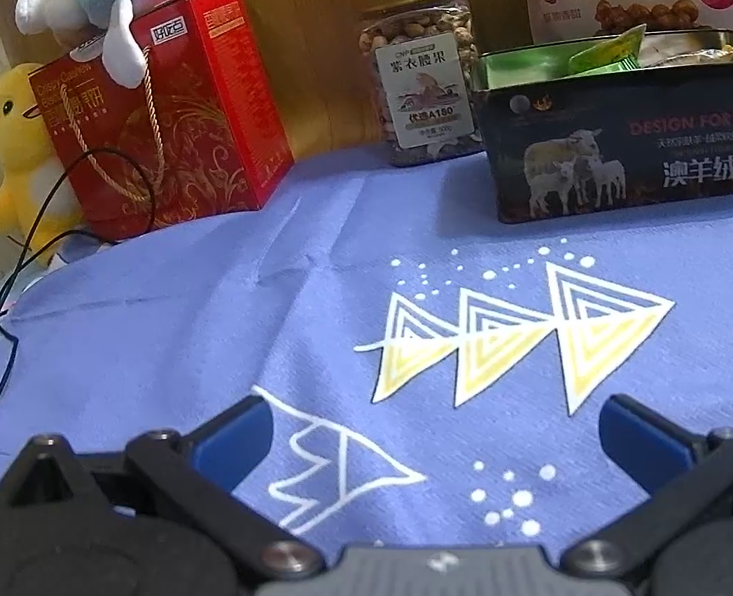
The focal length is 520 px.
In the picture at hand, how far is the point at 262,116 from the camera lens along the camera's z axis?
0.461 m

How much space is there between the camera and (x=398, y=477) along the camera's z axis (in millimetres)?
188

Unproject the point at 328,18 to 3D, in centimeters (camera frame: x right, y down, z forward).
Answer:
(-4.3, -26.3, 44.5)

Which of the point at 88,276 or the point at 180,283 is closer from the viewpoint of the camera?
the point at 180,283

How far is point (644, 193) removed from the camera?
0.267m

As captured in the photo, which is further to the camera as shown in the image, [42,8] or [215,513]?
[42,8]

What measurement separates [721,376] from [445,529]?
12.3cm

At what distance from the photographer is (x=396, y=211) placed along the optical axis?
35.5cm

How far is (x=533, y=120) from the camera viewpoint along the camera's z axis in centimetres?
26.0

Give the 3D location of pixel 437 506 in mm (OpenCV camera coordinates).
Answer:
(23, 74, 174)

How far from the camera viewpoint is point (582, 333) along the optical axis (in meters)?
0.216

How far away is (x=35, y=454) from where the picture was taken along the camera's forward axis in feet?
0.275

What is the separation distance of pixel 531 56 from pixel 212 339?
29.3 centimetres

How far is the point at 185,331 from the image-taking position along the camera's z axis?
1.024 ft

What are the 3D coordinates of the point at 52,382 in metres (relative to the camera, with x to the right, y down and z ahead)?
(-0.224, 0.060, 0.316)

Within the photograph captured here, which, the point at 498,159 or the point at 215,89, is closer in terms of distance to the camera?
the point at 498,159

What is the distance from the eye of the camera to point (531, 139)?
0.266 meters

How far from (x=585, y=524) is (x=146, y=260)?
1.229 feet

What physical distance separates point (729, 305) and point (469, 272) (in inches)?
5.39

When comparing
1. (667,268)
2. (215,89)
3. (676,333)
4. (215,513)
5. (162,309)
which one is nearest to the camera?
(215,513)

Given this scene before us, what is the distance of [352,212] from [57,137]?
0.339 meters

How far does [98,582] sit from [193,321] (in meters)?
0.276

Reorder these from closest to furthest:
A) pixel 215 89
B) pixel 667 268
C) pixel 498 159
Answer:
pixel 667 268
pixel 498 159
pixel 215 89
